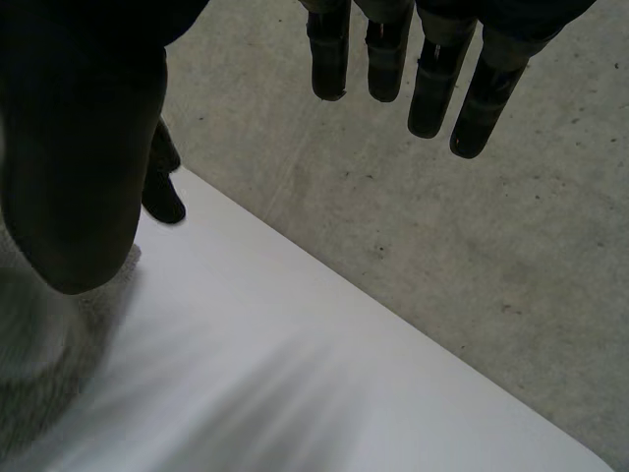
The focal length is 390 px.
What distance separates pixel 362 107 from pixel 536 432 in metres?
0.52

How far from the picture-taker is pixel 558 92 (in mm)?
512

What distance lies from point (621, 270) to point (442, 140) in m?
0.29

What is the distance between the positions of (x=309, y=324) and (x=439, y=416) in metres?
0.18

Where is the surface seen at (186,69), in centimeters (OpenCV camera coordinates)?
(-24.1, -31.6, 74.5)

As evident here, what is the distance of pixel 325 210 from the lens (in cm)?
66.4

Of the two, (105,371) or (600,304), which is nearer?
(105,371)

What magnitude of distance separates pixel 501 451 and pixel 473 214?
308mm

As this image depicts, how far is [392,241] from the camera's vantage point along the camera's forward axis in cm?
62.3

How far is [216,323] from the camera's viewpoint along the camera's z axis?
0.40 metres

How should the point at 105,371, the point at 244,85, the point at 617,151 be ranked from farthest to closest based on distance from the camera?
1. the point at 244,85
2. the point at 617,151
3. the point at 105,371

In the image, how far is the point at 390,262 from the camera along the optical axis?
628 mm

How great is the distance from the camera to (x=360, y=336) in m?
0.51

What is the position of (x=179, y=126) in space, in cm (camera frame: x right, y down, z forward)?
(-26.1, -21.1, 76.6)

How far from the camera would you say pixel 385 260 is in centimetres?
63.1

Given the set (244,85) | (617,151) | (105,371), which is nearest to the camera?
(105,371)

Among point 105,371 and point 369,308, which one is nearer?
point 105,371

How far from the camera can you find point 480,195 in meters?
0.56

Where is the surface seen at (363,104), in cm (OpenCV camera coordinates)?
(8.3, -20.5, 61.8)

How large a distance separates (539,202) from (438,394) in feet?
0.97

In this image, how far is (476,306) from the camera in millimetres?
584

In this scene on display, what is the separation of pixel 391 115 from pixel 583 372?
0.46m
